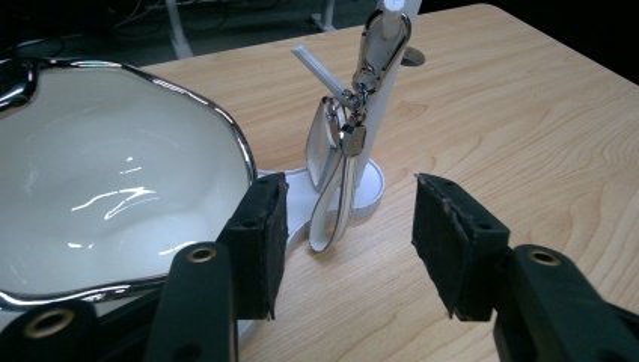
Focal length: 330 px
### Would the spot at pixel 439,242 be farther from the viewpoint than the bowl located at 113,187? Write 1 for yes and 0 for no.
0

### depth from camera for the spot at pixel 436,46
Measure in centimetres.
Depth: 43 cm.

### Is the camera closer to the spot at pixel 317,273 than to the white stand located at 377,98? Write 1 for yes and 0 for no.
0

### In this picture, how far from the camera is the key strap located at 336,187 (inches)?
Looks like 8 in.

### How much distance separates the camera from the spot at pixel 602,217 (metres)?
It's about 0.27 m away.

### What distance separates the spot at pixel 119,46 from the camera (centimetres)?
That's 150 cm.

